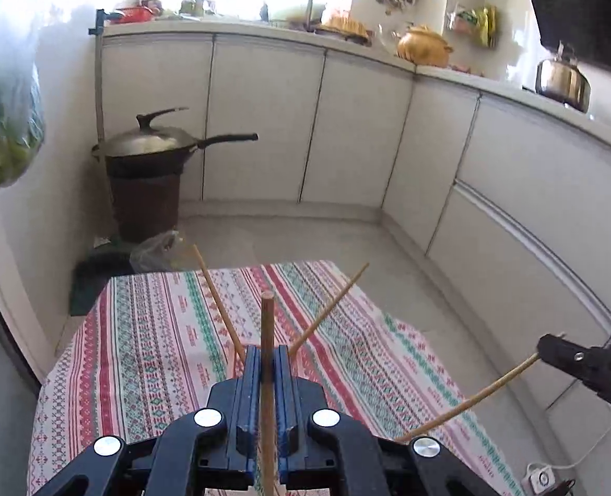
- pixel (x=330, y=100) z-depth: 44.7 inches
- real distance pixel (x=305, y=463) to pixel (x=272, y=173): 48.8 inches
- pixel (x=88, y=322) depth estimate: 16.7 inches
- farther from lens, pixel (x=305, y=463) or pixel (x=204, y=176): pixel (x=204, y=176)
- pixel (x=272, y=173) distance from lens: 49.1 inches
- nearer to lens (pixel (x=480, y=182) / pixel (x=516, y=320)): pixel (x=516, y=320)
